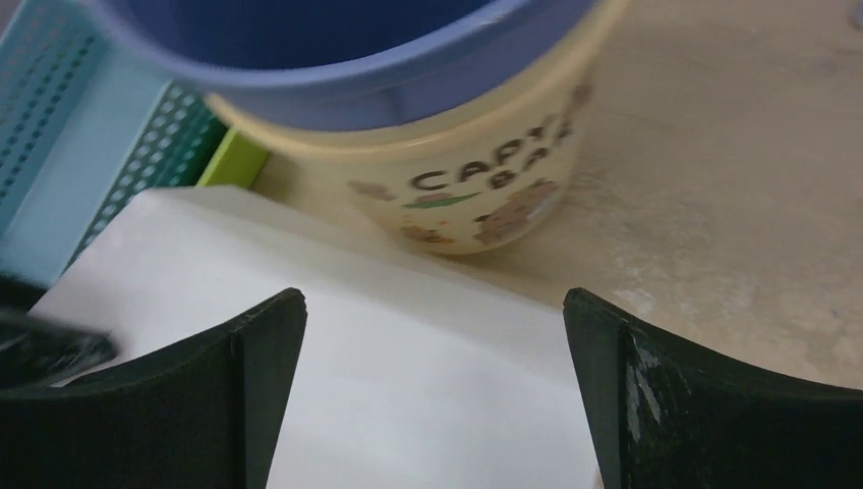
| the blue bucket at pixel (376, 65) forward distance from tips along the gripper's axis (metres) | 0.042 |
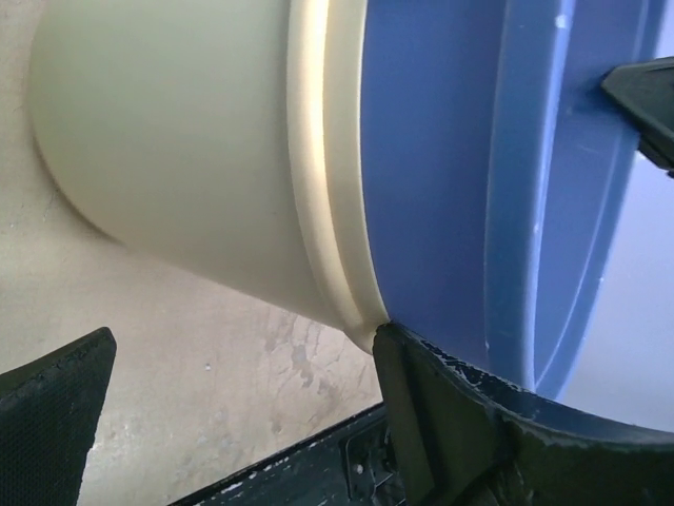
| the large container at pixel (356, 153) forward distance from tips along the gripper's axis (metres) | 0.014 |
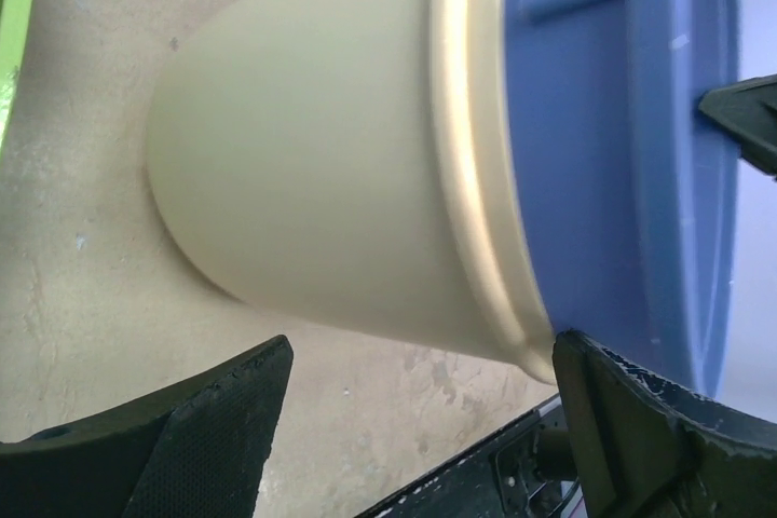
| the large container at pixel (506, 236) forward distance from tips along the gripper's axis (metres) | 0.005 |
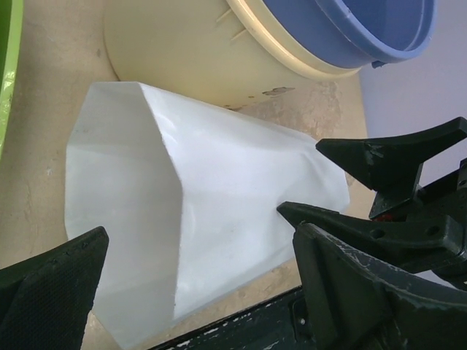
| the container at pixel (211, 50) forward distance from tips along the gripper's axis (metres) | 0.175 |
